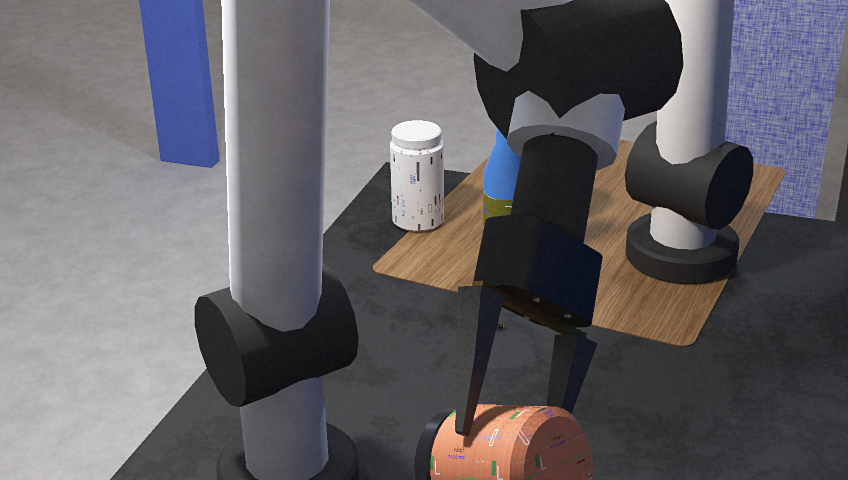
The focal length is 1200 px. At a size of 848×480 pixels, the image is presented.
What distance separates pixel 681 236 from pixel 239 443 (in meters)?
0.62

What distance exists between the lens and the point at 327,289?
3.463 ft

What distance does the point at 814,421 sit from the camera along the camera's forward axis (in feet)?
4.06

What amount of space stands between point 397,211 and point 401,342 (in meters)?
0.27

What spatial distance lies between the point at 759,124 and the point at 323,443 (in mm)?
1859

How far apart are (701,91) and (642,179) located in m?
0.14

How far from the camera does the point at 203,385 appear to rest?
4.303ft

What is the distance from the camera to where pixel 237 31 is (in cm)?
86.5

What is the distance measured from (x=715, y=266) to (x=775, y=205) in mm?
1399

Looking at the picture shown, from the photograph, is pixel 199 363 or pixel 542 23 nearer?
pixel 542 23

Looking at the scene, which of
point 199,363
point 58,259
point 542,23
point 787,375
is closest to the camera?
point 542,23

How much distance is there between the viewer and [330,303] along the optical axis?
1051mm

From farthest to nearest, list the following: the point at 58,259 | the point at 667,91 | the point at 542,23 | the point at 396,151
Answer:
the point at 58,259 > the point at 396,151 > the point at 667,91 > the point at 542,23

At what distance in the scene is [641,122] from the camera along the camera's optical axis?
351.0 centimetres

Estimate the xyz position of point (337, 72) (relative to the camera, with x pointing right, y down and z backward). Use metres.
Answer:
(-0.283, -0.548, -3.912)

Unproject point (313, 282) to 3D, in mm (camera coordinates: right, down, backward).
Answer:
(-94, 36, -1018)

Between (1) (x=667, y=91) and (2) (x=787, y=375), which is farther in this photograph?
(2) (x=787, y=375)

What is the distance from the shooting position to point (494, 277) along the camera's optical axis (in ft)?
2.58

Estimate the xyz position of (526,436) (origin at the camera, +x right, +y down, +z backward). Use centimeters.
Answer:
(6.3, 12.1, -73.3)

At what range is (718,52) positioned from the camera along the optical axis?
4.452ft

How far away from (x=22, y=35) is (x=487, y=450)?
394.0 cm

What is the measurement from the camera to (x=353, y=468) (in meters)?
1.13

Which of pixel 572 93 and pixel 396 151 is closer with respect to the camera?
pixel 572 93
